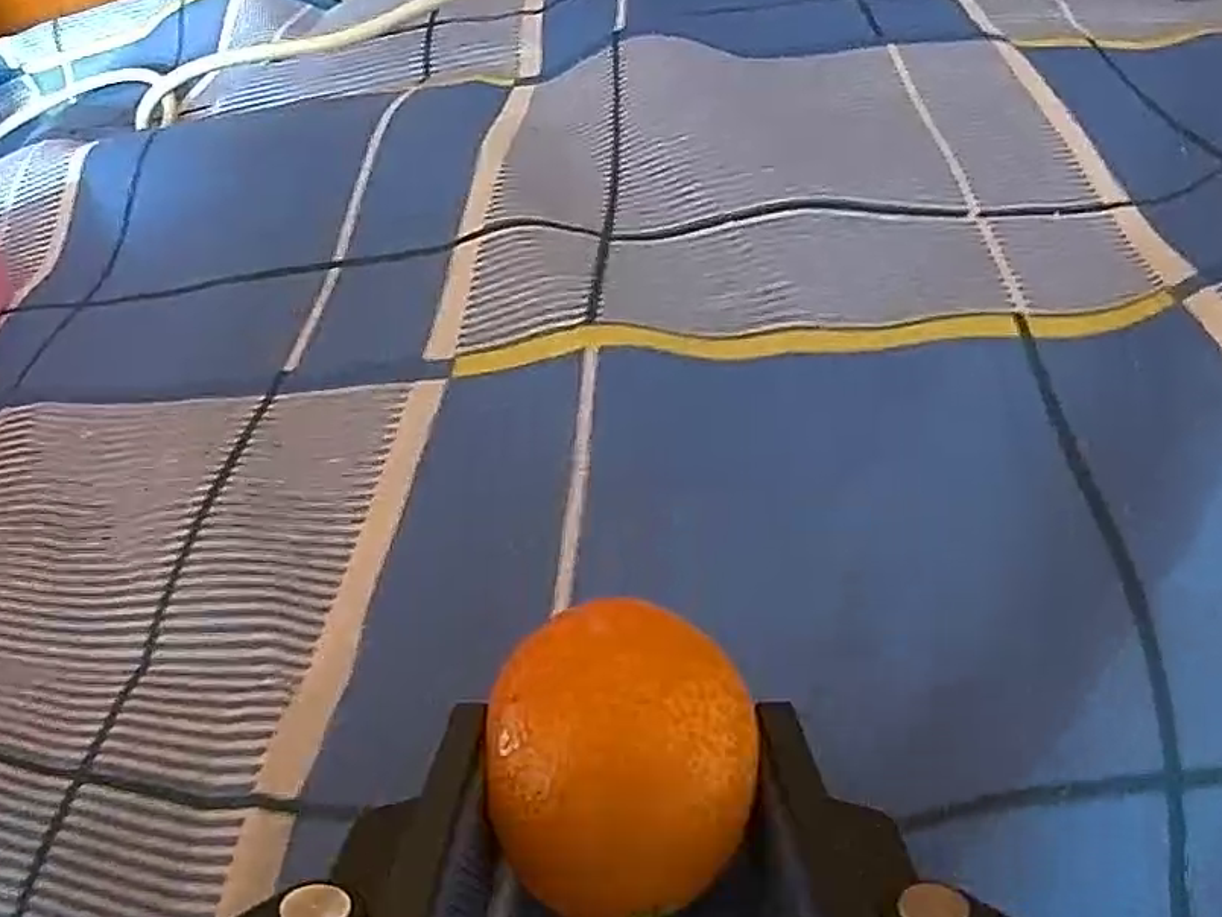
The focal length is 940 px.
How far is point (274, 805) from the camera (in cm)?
13.0
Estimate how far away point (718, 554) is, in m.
0.153
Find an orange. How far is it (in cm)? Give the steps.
Pixel: (619, 718)
Endpoints: (487, 762), (757, 762)
Size in the image = 757 - 487 = 270 px
True size ≈ 3.0 cm
Depth = focal length · true size / size in the image = 940 · 3.0 / 270 = 10.4 cm
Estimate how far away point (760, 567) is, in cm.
14.9
